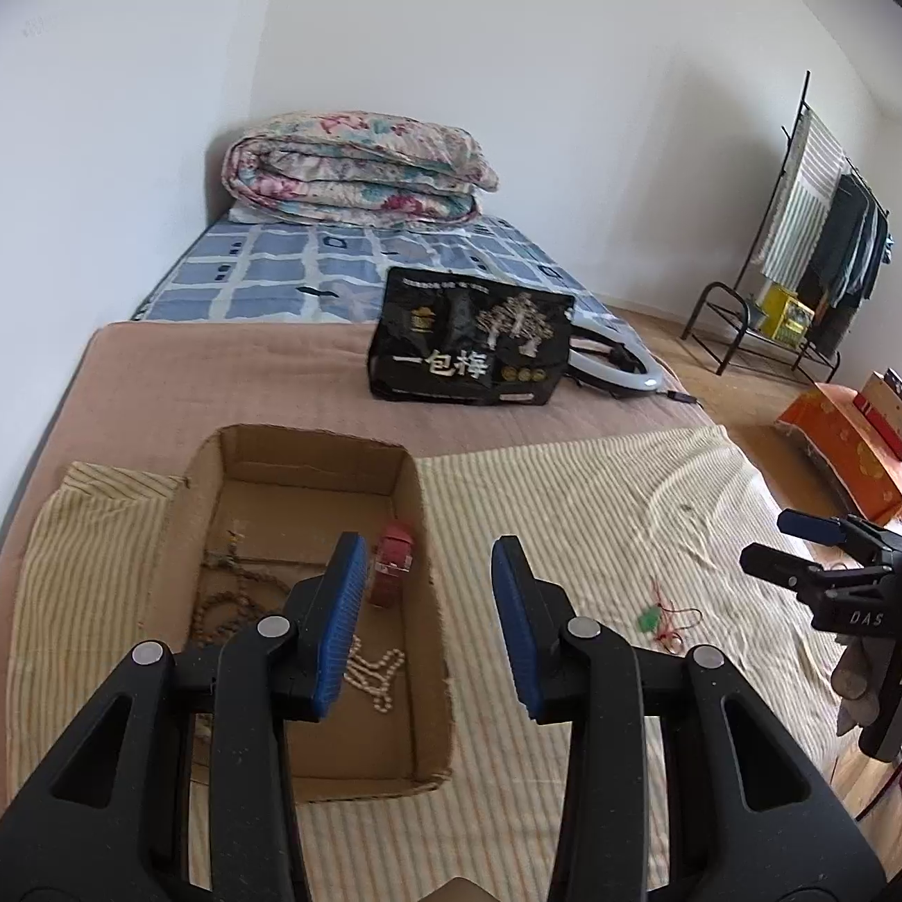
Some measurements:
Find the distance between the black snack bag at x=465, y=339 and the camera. 47.5 centimetres.
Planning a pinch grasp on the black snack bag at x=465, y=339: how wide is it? 14.8 centimetres.
